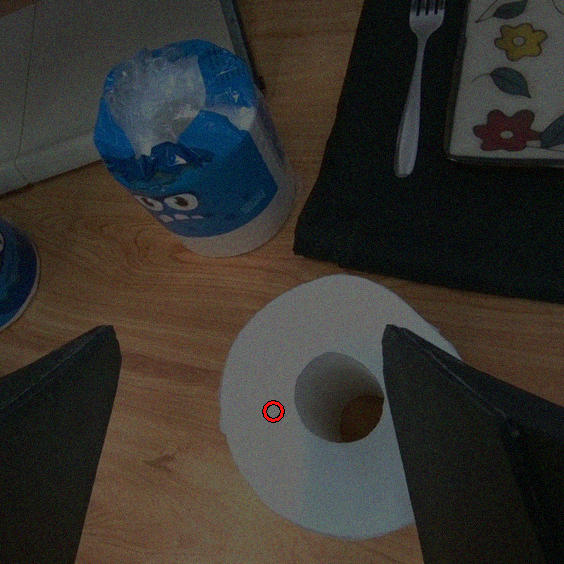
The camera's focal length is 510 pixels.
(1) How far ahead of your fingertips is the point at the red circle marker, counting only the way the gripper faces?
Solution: Approximately 0.015 metres.
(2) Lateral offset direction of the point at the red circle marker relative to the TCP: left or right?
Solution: Right.
